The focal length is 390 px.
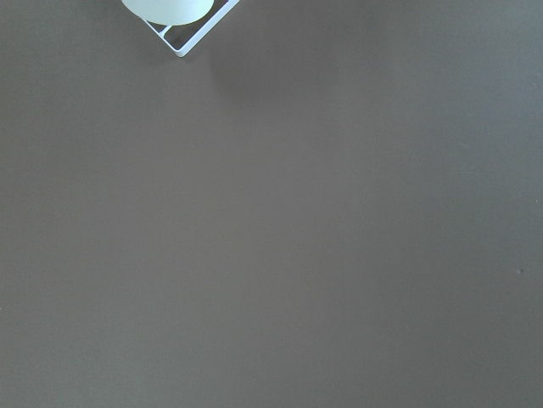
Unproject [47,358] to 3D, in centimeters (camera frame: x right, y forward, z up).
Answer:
(-23.4, 41.0, -15.8)

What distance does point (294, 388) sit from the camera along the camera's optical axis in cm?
40.0

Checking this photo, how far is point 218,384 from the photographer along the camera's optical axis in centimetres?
40.3

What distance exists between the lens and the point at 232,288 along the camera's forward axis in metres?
0.403

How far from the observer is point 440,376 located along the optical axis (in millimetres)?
394

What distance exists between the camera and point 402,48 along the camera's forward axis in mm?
397

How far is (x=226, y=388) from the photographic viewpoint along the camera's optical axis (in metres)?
0.402

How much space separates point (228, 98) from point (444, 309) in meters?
0.304

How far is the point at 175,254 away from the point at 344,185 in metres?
0.186

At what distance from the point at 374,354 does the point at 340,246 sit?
0.372 feet

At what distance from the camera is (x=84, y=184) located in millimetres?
409

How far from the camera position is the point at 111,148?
1.338 feet

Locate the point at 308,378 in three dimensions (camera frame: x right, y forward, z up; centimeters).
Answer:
(3.7, 39.9, -17.4)

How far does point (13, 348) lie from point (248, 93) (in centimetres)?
36.2

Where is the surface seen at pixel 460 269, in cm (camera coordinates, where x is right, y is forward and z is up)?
(18.8, 39.4, -6.3)

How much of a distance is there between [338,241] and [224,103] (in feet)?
0.598

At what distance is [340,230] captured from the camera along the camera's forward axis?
0.399m

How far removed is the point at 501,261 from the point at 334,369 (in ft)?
0.652
